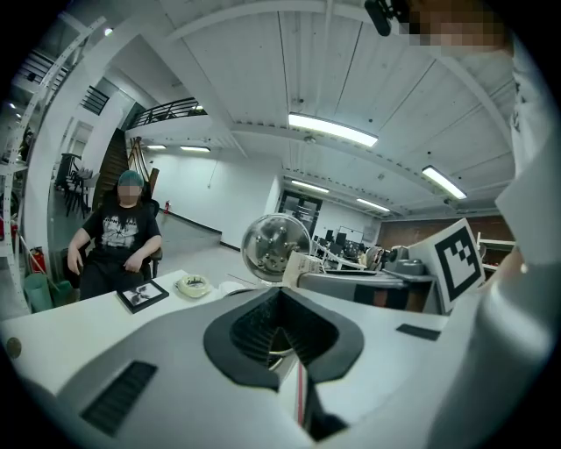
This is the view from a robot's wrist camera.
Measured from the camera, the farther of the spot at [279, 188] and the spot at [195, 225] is the spot at [279, 188].
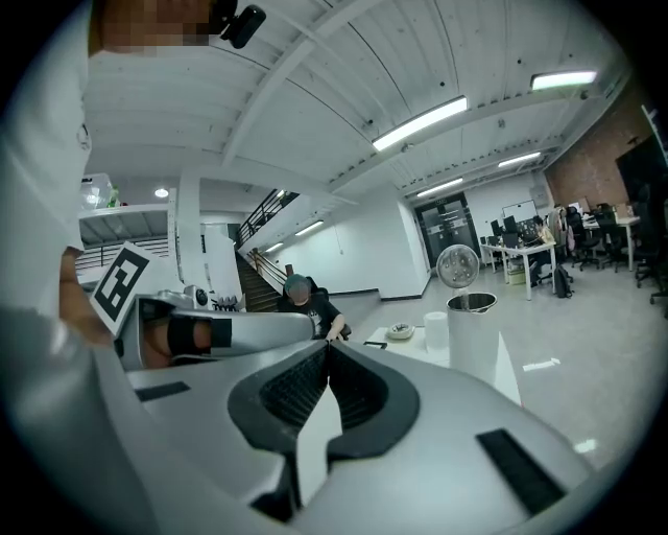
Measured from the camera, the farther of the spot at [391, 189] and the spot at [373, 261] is the spot at [373, 261].
